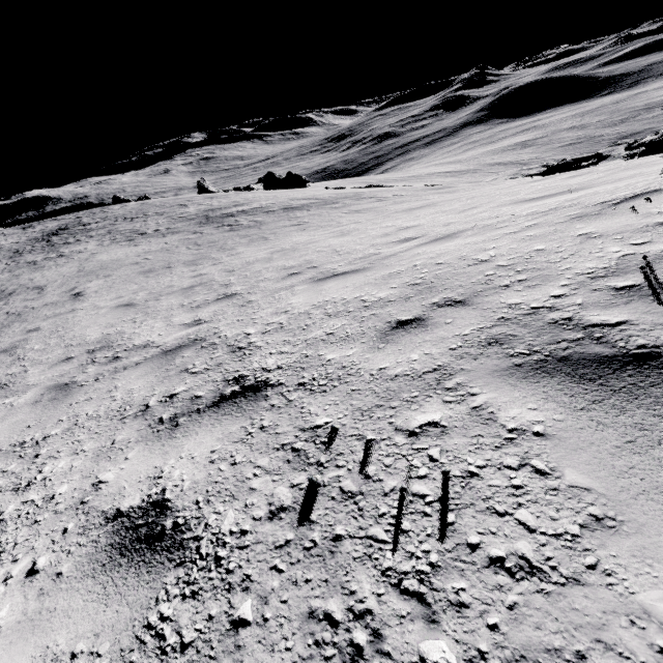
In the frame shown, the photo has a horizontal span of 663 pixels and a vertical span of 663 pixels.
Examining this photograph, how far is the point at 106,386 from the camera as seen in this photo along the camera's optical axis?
3.94 meters

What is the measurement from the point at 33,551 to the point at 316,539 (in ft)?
5.52

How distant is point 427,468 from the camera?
1.35m

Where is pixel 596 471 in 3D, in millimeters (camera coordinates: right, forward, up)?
(878, 1100, -466)

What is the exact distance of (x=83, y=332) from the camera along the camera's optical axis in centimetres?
685

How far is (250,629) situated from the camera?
1.06 meters

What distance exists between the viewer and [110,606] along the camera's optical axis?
51.9 inches

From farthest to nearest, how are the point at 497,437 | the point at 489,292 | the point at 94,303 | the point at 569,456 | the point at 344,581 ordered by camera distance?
the point at 94,303 > the point at 489,292 > the point at 497,437 > the point at 569,456 > the point at 344,581

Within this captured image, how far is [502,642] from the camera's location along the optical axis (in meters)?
0.83

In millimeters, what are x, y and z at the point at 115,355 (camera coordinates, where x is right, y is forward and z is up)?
(-3352, 5145, -378)

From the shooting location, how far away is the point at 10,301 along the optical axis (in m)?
12.9

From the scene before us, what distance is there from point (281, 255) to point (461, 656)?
810 centimetres

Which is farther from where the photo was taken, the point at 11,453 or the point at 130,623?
the point at 11,453

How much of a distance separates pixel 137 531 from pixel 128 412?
1665mm

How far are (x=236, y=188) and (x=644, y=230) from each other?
64.8 meters

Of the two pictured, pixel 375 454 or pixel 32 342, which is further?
pixel 32 342

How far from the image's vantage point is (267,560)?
4.09ft

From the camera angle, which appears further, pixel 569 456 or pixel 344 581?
pixel 569 456

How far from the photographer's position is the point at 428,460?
1379 mm

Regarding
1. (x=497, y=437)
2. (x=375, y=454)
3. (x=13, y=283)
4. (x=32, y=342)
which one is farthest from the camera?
(x=13, y=283)

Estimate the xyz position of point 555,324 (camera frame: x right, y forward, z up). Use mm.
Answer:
(1263, 1867, 38)

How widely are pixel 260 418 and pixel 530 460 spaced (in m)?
1.50

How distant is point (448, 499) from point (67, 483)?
2.54 metres
